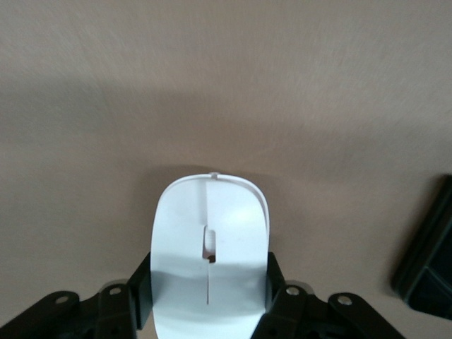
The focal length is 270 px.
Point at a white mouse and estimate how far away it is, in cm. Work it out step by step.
Location: (210, 232)
Endpoints: (151, 256), (267, 256)
Size in the image = 267 − 151 = 116 px
True size ≈ 5.7 cm
Depth = focal length × true size ÷ size in the image = 270 × 5.7 ÷ 116 = 13.3 cm
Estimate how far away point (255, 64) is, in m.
0.138
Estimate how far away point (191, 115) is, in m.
0.144
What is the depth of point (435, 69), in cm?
13.8
